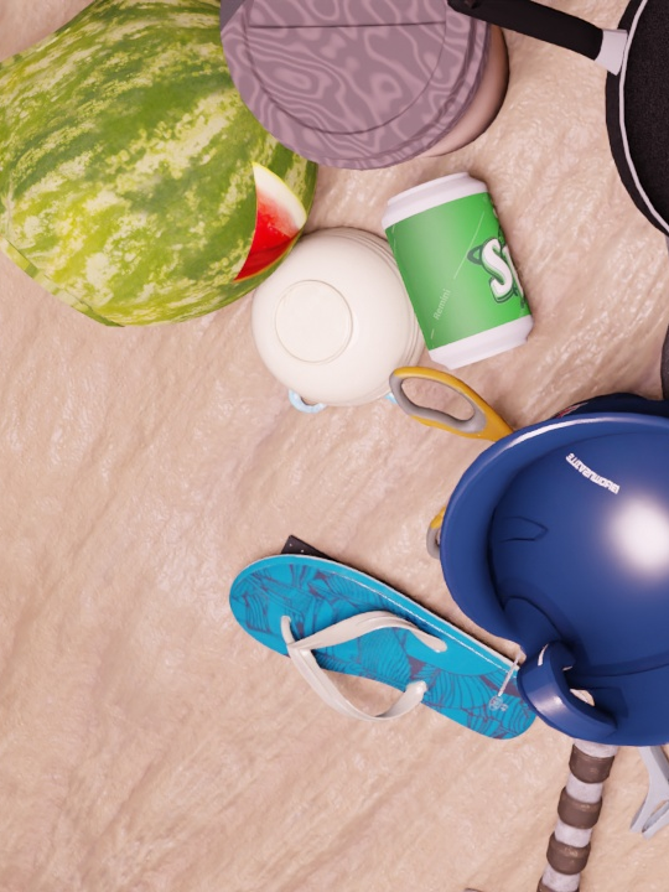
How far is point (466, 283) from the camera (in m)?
0.857
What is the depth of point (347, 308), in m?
0.888
